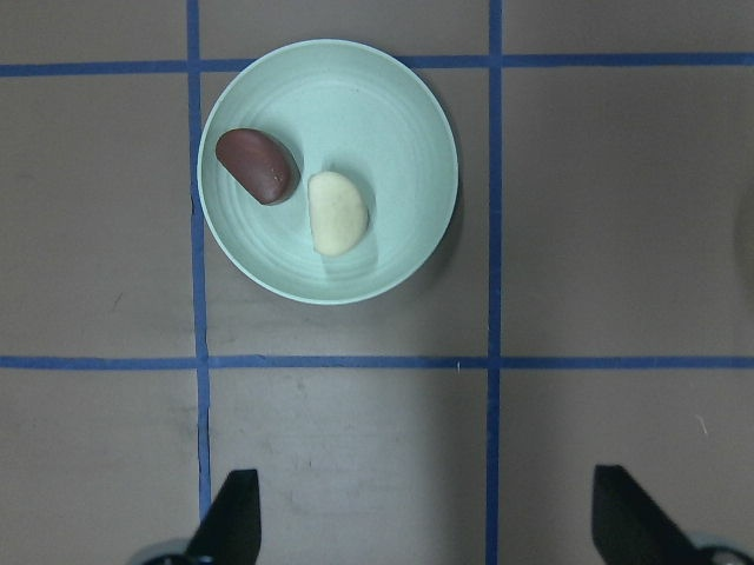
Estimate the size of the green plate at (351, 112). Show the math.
Physical size ≈ 20.0 cm
Edge pixels: (235, 264), (420, 79)
Size in the image = √((420 - 235)² + (264 - 79)²) = 262 px
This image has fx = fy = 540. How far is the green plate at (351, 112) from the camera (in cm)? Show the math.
Distance from the camera = focal length × physical size / size in the image = 540 × 20.0 / 262 = 41.2 cm
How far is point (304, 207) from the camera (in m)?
0.45
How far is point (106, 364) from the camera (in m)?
0.46
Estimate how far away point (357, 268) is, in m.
0.45
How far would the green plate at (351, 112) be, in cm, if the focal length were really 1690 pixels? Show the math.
Distance from the camera = focal length × physical size / size in the image = 1690 × 20.0 / 262 = 129.0 cm
